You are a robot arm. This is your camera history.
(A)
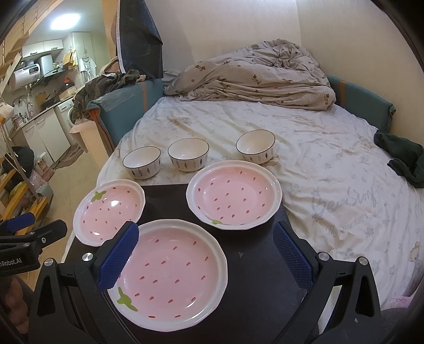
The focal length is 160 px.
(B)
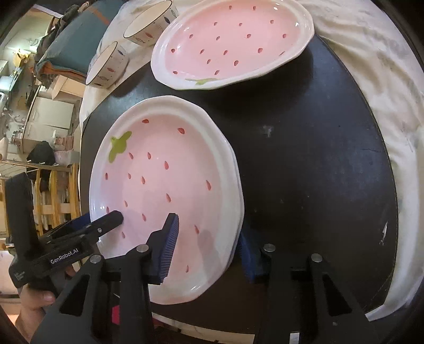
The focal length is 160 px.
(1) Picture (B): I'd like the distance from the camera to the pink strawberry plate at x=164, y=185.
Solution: Maybe 0.155 m.
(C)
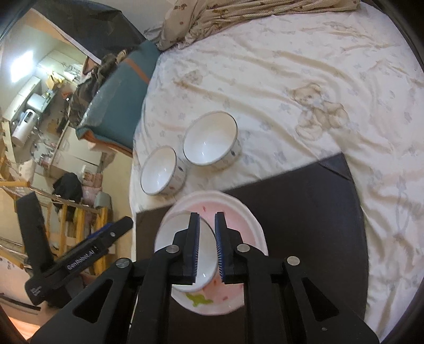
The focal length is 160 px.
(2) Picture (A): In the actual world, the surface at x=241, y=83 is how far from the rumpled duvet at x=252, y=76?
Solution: Just about 0.085 m.
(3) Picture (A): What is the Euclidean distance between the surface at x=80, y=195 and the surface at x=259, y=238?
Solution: Roughly 1.464 m in a straight line.
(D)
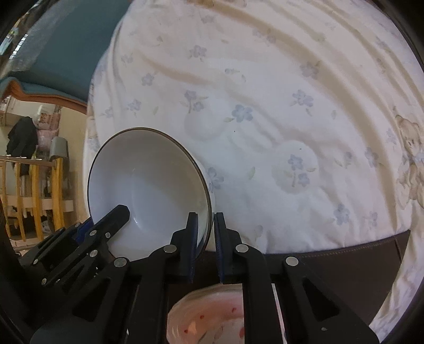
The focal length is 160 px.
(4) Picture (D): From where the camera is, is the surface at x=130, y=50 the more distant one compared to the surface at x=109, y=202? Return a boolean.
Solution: True
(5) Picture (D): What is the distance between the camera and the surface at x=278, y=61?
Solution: Approximately 0.140 m.
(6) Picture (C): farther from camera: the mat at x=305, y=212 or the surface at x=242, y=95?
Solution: The surface at x=242, y=95 is further.
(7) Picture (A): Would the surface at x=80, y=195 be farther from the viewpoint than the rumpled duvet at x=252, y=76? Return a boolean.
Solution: True
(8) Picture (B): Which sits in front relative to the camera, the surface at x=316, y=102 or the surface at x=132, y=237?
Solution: the surface at x=316, y=102
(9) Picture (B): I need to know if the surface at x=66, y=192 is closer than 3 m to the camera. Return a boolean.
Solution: True
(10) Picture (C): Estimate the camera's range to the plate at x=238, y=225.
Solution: About 0.230 m from the camera.
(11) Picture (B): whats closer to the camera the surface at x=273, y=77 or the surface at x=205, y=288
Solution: The surface at x=205, y=288 is nearer.
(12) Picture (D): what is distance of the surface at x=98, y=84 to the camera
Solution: 0.210 m.
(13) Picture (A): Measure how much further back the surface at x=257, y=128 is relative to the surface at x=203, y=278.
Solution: Something like 0.349 m.
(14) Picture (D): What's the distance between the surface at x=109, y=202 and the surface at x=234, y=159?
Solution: Estimated: 0.126 m.
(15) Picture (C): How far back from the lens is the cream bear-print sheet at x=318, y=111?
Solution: 0.224 m or so.
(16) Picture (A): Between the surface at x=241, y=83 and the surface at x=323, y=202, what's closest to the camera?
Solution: The surface at x=323, y=202 is in front.
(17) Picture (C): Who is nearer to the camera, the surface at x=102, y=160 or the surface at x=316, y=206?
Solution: That's the surface at x=316, y=206.
